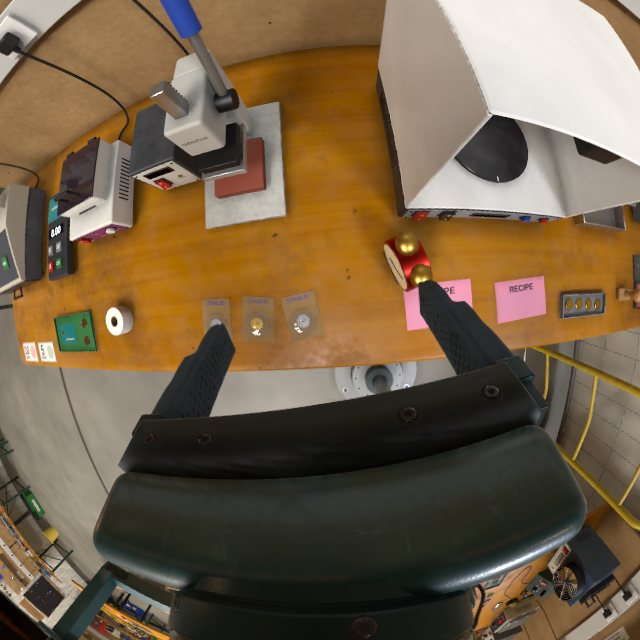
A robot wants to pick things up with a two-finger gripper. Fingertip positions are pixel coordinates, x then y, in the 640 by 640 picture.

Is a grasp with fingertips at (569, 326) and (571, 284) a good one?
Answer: No

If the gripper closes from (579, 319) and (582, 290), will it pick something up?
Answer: Yes

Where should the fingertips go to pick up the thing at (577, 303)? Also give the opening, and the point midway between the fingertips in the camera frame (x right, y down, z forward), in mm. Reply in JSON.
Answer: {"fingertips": [[582, 320], [583, 288]], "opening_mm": 71, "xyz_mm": [579, -34, 411]}

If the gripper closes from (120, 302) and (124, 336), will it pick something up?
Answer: Yes

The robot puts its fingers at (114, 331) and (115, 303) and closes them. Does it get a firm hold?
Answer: Yes

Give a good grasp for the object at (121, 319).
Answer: [[119, 302], [125, 337]]

